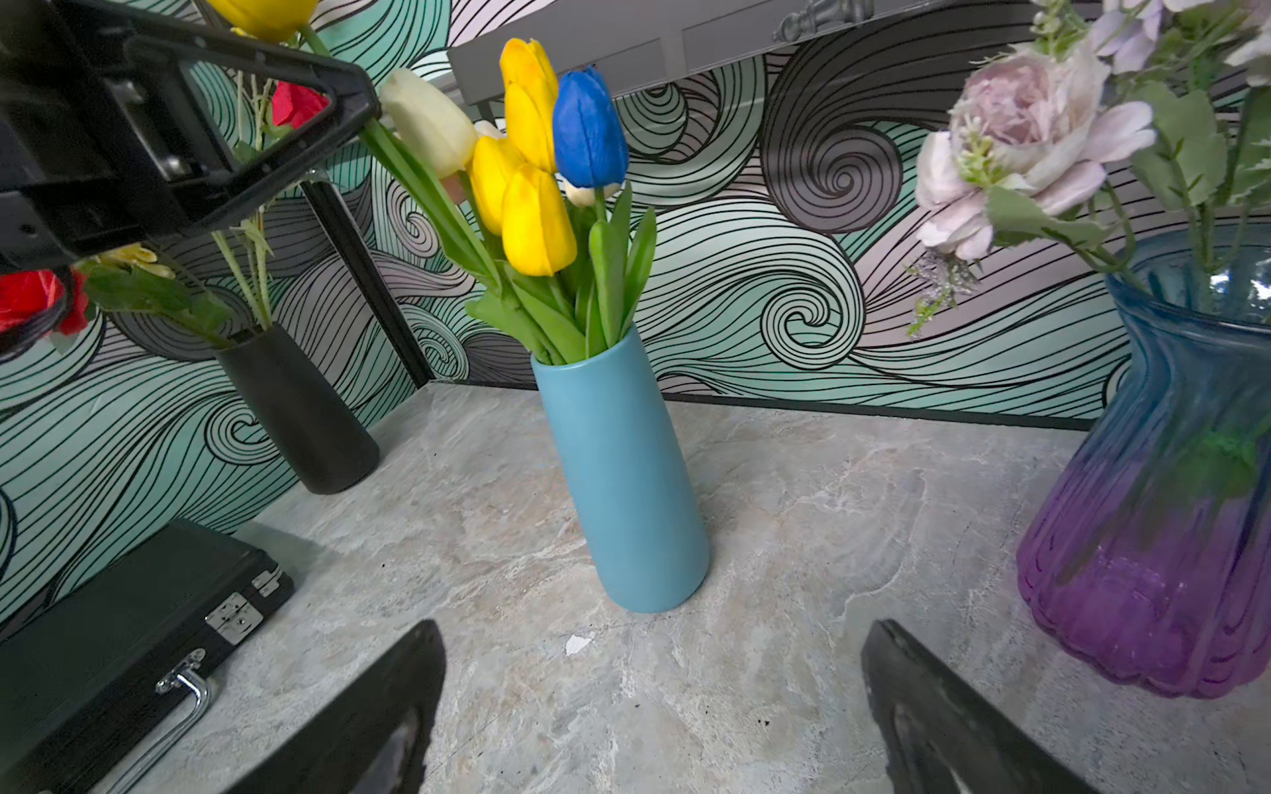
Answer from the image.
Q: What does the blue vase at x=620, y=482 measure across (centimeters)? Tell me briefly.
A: Measured across, the blue vase at x=620, y=482 comes to 8.4 cm.
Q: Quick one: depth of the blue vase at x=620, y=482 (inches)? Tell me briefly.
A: The blue vase at x=620, y=482 appears at a camera distance of 11.4 in.
